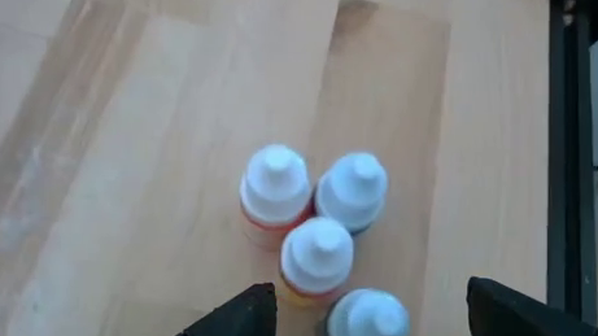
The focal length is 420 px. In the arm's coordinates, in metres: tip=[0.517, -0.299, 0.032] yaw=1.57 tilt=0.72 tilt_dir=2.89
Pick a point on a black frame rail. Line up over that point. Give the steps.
Black frame rail: pixel (567, 148)
Where the gripper would land: (348, 303)
Error right in the image ≈ 0.089 m
Error up in the image ≈ 0.061 m
Image right, in the arm's axes = (cos(yaw), sin(yaw)) = (cos(1.57), sin(1.57)) = (0.001, 1.000)
Image up, in the arm's axes = (-sin(yaw), cos(yaw)) = (-1.000, 0.001)
Move = error right × image right + error up × image up = 0.089 × (0.001, 1.000) + 0.061 × (-1.000, 0.001) = (-0.061, 0.089) m
New position = tip + move = (0.517, -0.299) + (-0.061, 0.089) = (0.456, -0.210) m
Length of the move = √((-0.061)² + 0.089²) = 0.108 m
Already lined up (within 0.02 m)? 0.108 ≥ 0.02, so no
